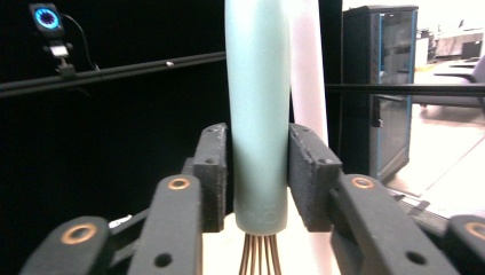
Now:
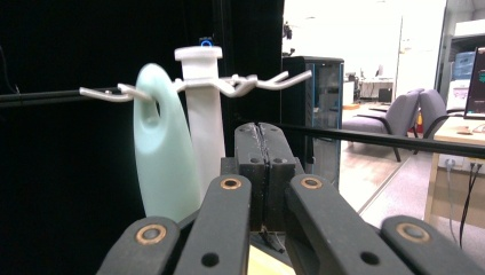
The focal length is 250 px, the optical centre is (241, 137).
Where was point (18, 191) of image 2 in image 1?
[107, 156]
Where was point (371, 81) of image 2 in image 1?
[451, 35]
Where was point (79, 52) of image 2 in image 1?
[142, 27]
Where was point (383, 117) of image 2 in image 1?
[470, 74]
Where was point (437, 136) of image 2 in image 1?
out of view
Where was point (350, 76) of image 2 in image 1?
[423, 32]
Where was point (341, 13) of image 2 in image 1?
out of view
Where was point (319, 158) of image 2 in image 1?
[386, 123]
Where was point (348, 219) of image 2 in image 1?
on the gripper
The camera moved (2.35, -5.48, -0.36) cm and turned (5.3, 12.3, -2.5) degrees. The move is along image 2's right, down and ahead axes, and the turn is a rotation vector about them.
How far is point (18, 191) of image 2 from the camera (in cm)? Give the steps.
In image 1: (107, 156)
Lens distortion: small
With the camera's turn undone = (107, 156) rotated by (-5.3, -12.3, 2.5) degrees = (24, 176)
Shift in y = 176 − 191 = -15 px
Pixels from centre = 176 − 137 = 39 px
Depth = (focal length × move down − pixels from centre × move ahead) ÷ shift = (250 × (-5.48) − 39 × (-0.36)) ÷ (-15) = (-1370 − (-14.04)) ÷ (-15) = -1355.96 ÷ (-15) = 90.4 cm
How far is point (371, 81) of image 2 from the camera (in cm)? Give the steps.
In image 1: (451, 35)
Lens distortion: small
With the camera's turn undone = (451, 35) rotated by (-5.3, -12.3, 2.5) degrees = (371, 79)
Shift in y = 79 − 81 = -2 px, too small to triangulate
Estimated depth ≈ 440.0 cm
